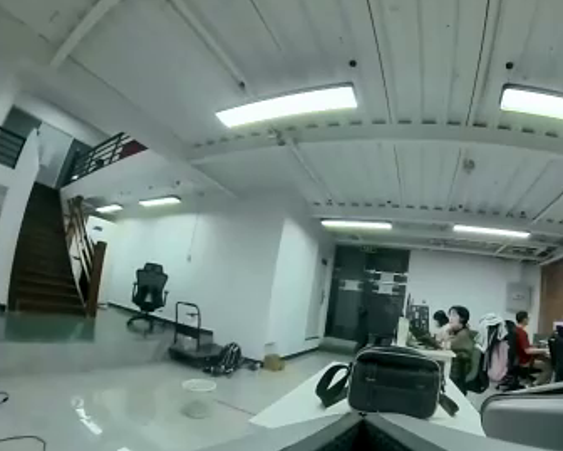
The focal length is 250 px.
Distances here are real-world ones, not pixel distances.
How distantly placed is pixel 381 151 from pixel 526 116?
1.54 meters

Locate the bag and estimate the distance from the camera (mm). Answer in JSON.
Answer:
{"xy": [394, 381], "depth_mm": 499}

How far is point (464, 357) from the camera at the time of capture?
5.558 ft

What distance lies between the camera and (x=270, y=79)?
2219 mm

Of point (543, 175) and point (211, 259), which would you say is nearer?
point (543, 175)

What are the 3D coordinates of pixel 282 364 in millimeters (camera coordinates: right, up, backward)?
(-69, -1937, -3256)

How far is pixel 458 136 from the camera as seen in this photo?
6.269 ft

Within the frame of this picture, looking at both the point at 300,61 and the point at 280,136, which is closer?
the point at 300,61

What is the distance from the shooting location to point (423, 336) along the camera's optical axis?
1.79 meters

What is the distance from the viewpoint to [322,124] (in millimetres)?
2623

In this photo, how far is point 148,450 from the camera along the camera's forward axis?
1183 mm

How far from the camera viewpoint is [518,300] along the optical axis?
3.15m

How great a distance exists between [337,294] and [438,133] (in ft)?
11.71

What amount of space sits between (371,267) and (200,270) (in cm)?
314.6

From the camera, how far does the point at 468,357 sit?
1681 millimetres

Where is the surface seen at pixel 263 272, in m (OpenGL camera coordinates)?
(-0.275, -0.686, -3.806)

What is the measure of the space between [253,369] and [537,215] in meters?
4.71

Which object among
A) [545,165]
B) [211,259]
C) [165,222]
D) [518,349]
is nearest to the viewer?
[545,165]
